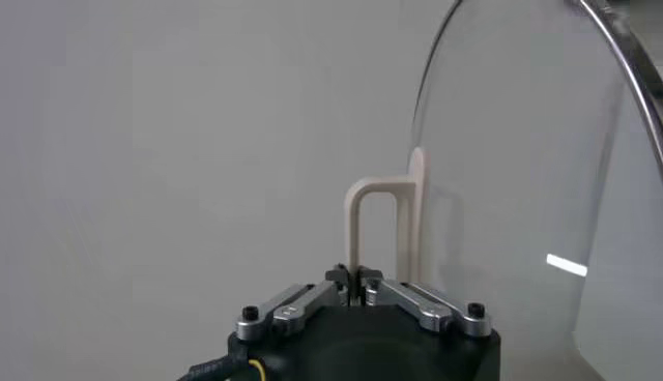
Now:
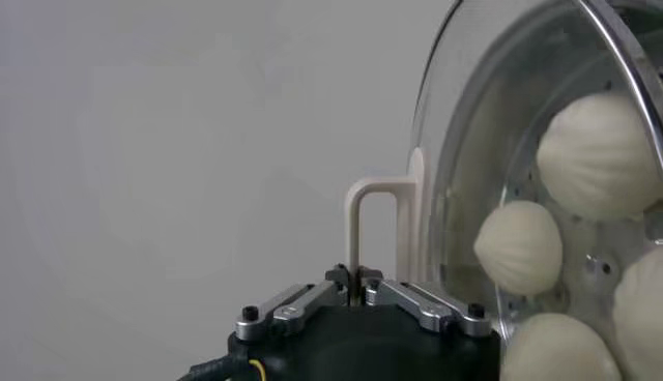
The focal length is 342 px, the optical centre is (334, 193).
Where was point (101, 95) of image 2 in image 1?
out of view
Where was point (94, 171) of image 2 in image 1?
out of view
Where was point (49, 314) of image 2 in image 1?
[113, 139]
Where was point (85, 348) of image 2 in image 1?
[147, 175]
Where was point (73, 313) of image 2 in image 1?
[134, 137]
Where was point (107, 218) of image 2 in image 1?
[164, 31]
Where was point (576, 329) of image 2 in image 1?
out of view
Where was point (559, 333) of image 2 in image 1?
out of view
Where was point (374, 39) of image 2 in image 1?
out of view
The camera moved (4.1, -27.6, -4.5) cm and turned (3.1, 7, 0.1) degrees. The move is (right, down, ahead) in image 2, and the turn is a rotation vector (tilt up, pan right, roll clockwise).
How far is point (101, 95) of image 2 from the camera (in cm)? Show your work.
In image 1: out of view, so can't triangulate
Depth by eye ≈ 54.4 cm
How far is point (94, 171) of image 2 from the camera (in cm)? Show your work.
In image 1: out of view, so can't triangulate
Depth by eye ≈ 55.9 cm
